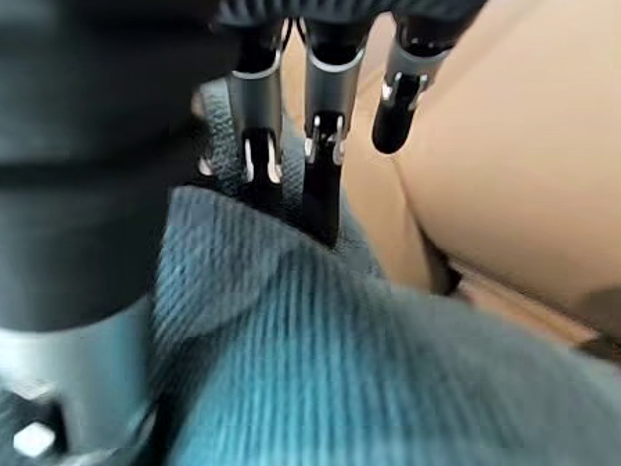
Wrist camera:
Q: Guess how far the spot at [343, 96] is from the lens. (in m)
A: 0.137 meters
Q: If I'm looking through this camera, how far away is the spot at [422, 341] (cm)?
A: 8.8 centimeters
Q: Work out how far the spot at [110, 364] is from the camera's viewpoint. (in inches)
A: 2.7 inches
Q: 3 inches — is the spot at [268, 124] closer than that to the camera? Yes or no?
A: no
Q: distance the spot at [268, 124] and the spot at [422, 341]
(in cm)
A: 8.4 centimeters
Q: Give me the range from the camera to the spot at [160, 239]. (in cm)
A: 6.4 centimeters
